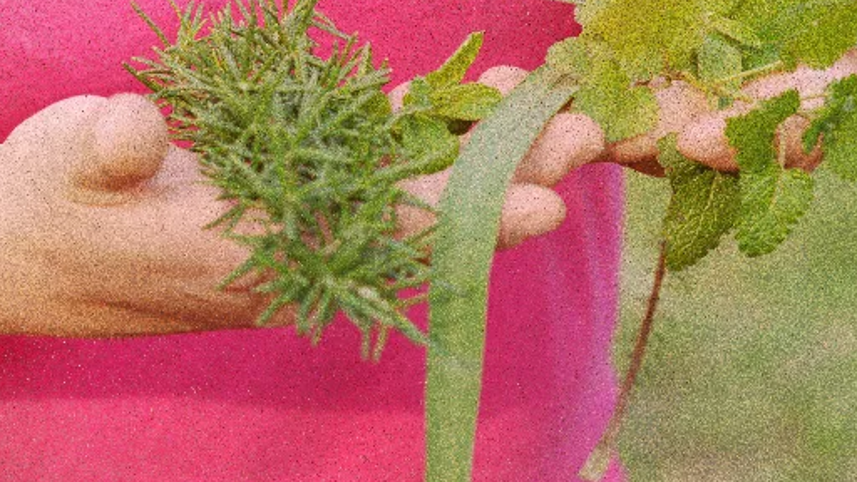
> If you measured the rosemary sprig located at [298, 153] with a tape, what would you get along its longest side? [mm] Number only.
103
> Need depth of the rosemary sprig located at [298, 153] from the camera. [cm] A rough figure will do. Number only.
65
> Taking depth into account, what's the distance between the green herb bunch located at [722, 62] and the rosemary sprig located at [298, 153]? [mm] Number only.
149
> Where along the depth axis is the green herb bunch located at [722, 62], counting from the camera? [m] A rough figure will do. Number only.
0.73
